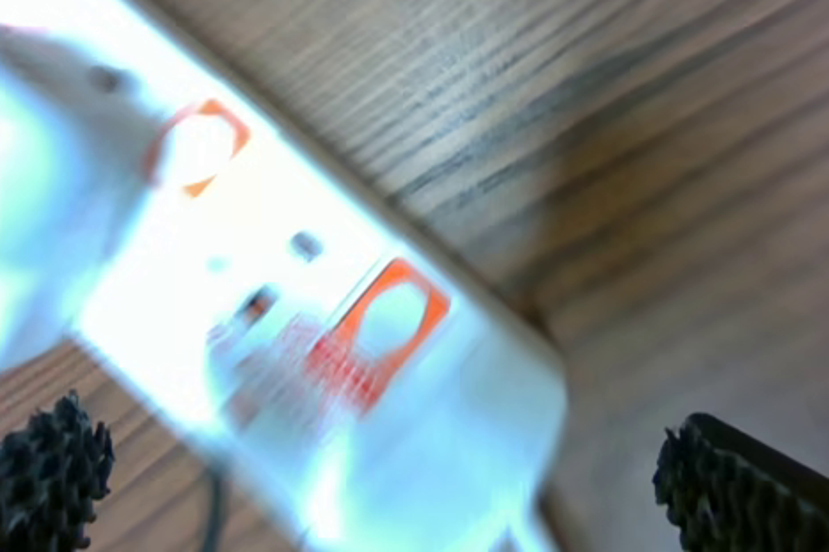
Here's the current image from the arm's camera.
Q: Would a 0.073 m advance of the TCP along its approach vector fall short of the strip at (279, 304)?
(A) No (B) Yes
A: A
